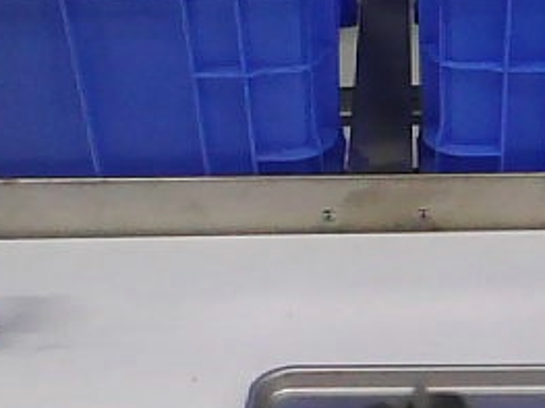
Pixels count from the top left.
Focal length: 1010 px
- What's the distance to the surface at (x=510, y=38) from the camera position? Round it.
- The depth is 53 cm.
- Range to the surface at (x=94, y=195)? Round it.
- I'd estimate 61 cm.
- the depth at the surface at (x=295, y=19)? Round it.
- About 54 cm from the camera.
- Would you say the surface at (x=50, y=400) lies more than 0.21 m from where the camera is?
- yes
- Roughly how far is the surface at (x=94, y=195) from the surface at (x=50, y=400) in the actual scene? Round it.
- About 17 cm, straight-line.
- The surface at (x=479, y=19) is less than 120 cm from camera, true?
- yes
